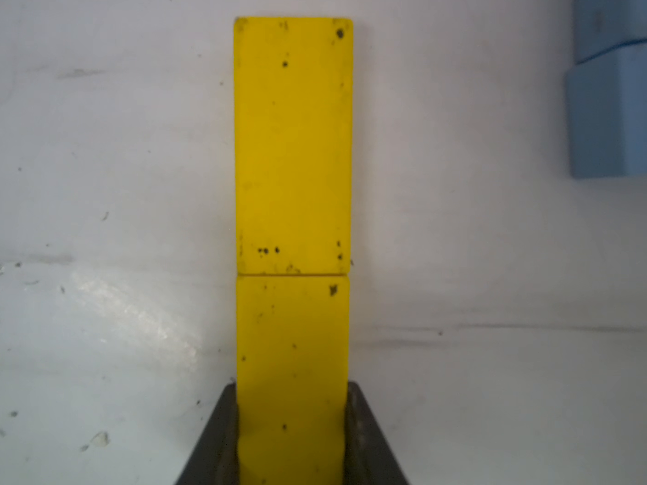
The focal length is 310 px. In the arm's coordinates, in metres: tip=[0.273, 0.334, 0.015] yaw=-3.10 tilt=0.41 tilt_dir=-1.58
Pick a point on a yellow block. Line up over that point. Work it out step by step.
Yellow block: pixel (290, 310)
Where the gripper would land: (289, 405)
Gap right in the image ≈ -0.001 m
Gap up in the image ≈ 0.032 m
Image right, in the arm's axes = (cos(yaw), sin(yaw)) = (cos(-3.10), sin(-3.10)) = (-0.999, -0.042)
Image up, in the arm's axes = (-sin(yaw), cos(yaw)) = (0.042, -0.999)
Move = gap right × image right + gap up × image up = -0.001 × (-0.999, -0.042) + 0.032 × (0.042, -0.999) = (0.002, -0.032) m
Target = tip + move = (0.273, 0.334) + (0.002, -0.032) = (0.275, 0.302) m
Length of the move = √(0.002² + (-0.032)²) = 0.032 m
Lined up before moving (within 0.02 m)? 0.032 ≥ 0.02, so no
